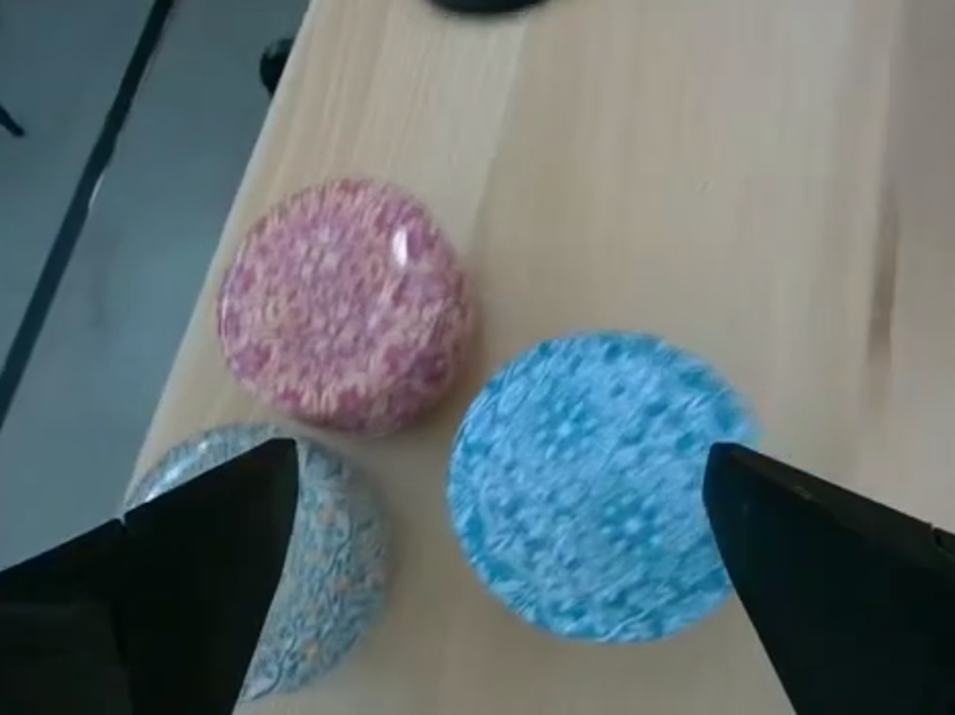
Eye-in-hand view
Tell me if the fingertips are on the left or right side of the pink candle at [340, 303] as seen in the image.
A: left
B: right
B
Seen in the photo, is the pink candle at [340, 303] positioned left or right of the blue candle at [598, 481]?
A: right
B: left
B
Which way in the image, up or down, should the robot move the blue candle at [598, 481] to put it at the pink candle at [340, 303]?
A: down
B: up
B
